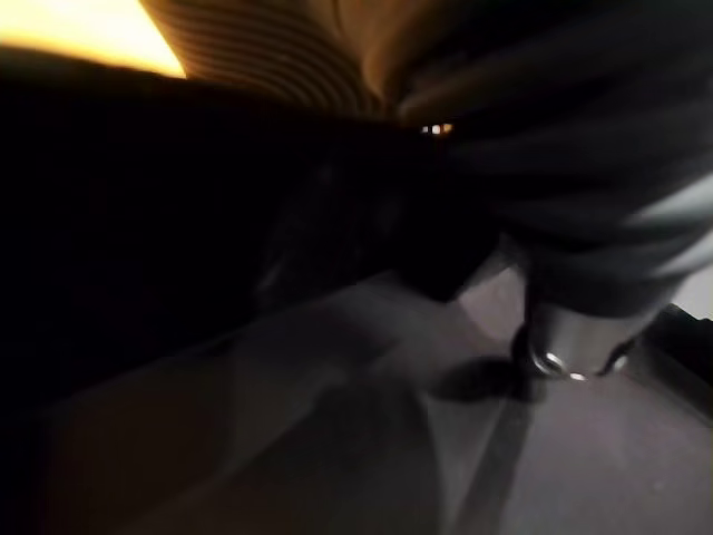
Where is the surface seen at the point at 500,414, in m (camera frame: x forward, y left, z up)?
(0.080, -0.032, -0.032)

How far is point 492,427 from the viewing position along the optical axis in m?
0.08

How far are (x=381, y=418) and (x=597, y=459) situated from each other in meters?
0.05

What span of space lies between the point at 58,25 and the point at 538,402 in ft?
0.44

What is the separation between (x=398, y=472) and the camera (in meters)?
0.06

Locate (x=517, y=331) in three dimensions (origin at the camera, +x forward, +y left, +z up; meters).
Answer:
(0.101, -0.045, -0.016)

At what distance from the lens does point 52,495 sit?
4.9cm

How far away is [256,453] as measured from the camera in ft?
0.18

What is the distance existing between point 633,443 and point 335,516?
74mm

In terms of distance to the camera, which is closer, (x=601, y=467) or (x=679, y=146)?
(x=679, y=146)

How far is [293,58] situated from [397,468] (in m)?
0.08

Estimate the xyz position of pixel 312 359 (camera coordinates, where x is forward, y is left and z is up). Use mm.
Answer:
(70, 11, -17)

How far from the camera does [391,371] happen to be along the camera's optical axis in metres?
0.07

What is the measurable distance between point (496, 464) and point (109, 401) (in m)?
0.07

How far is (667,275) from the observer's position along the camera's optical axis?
4.4cm

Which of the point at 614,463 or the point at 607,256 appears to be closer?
the point at 607,256

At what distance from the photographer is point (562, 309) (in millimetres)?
64

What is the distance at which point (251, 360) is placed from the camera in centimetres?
6.6

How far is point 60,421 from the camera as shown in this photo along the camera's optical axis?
0.05 metres

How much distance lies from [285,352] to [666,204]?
0.07 metres
